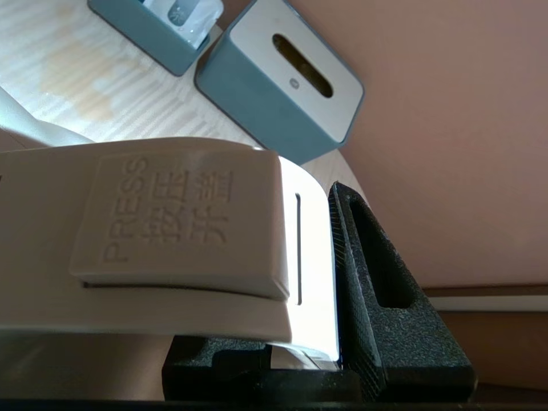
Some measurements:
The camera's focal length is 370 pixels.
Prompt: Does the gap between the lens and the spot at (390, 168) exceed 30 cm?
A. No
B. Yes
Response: B.

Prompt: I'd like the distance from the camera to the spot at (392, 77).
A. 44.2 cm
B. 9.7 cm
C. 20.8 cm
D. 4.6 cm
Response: A.

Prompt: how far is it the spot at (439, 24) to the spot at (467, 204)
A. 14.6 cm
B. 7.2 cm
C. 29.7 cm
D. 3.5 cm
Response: C.

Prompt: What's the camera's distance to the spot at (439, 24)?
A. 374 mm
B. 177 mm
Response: A.

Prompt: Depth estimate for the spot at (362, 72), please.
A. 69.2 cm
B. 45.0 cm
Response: B.

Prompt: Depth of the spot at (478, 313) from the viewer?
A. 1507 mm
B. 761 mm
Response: B.

